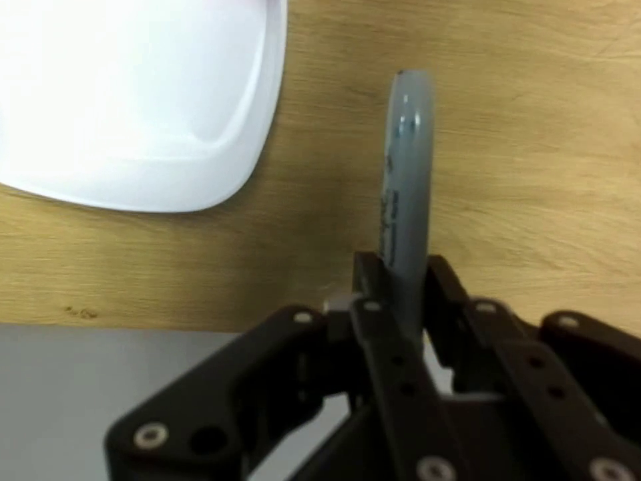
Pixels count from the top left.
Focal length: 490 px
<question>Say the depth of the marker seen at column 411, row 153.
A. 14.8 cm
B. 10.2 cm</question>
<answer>A.</answer>
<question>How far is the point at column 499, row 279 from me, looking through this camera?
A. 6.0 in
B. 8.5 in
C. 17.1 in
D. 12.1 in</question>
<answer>C.</answer>
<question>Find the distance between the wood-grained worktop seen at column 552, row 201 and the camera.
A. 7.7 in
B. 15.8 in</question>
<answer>B.</answer>
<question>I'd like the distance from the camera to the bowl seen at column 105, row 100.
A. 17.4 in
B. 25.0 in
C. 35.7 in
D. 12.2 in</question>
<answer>D.</answer>
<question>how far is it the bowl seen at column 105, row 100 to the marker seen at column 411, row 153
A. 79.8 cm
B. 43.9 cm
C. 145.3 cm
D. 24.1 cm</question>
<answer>D.</answer>
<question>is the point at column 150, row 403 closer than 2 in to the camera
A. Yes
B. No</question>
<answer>B.</answer>
